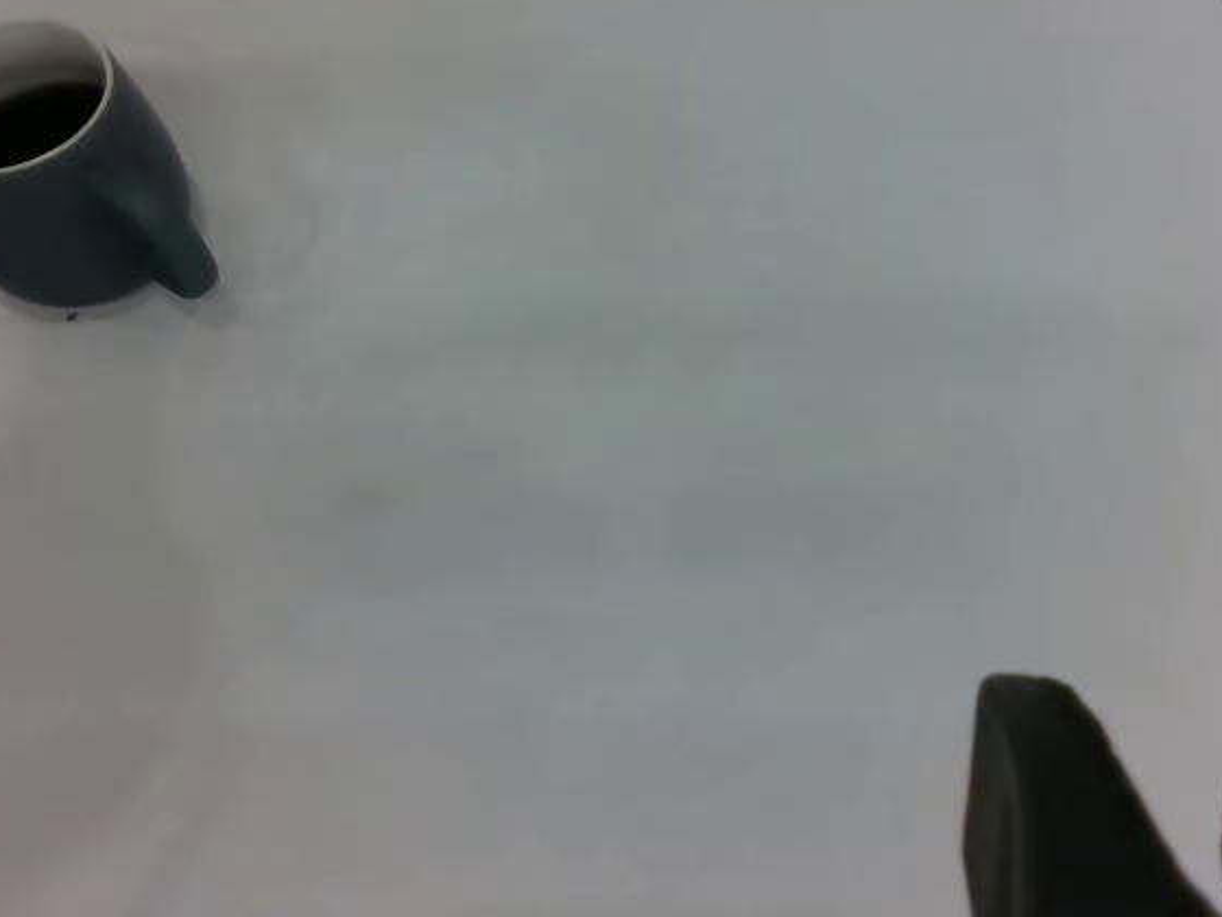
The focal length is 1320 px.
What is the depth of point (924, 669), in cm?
48.5
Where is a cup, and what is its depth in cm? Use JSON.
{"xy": [49, 199], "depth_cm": 50.1}
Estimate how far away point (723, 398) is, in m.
0.540
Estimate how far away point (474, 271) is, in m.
0.569
